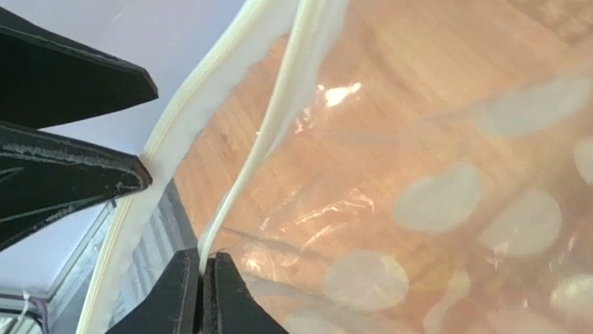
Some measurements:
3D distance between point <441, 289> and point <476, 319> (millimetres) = 29
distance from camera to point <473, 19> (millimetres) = 419
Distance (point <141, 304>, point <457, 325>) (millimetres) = 307
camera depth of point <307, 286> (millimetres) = 460
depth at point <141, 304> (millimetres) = 101
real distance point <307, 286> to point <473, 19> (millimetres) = 228
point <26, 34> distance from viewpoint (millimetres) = 174
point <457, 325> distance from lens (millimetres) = 370
